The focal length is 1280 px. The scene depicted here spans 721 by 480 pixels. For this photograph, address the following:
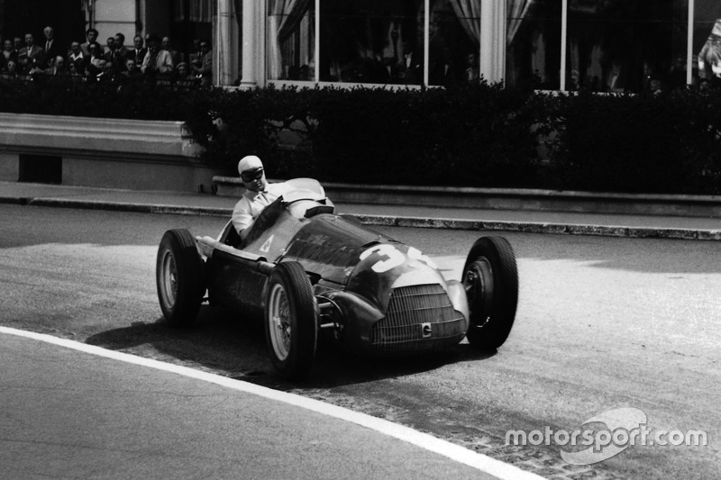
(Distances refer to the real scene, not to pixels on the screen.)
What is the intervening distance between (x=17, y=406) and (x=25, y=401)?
5.3 inches

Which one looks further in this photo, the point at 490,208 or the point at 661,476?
the point at 490,208

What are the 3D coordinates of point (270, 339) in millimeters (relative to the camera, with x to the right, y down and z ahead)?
(-587, 648, 8344)

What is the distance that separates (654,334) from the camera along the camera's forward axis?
9.51 m

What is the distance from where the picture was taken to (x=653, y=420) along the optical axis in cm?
702

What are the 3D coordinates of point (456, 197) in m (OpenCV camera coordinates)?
(1.42, -0.62, 18.81)

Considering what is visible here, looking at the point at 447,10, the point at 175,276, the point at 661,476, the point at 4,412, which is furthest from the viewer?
the point at 447,10

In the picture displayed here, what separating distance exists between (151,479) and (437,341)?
267 centimetres

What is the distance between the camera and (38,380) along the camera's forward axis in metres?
8.13

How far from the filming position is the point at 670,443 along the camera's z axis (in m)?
6.58

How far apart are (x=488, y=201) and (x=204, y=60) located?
716 cm

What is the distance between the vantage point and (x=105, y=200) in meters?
18.7

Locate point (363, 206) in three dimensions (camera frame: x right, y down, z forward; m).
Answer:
(0.05, -0.48, 18.48)

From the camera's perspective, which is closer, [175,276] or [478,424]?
[478,424]

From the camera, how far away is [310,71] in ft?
71.3

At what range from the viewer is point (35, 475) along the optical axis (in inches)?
244

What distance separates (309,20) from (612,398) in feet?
49.7

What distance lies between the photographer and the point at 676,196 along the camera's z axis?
57.9ft

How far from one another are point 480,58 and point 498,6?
2.86 feet

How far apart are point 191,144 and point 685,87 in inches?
308

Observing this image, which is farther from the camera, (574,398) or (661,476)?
(574,398)

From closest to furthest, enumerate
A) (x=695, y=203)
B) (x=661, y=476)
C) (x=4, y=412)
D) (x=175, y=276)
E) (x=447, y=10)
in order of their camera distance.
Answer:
1. (x=661, y=476)
2. (x=4, y=412)
3. (x=175, y=276)
4. (x=695, y=203)
5. (x=447, y=10)

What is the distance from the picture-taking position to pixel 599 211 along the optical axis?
1811 centimetres
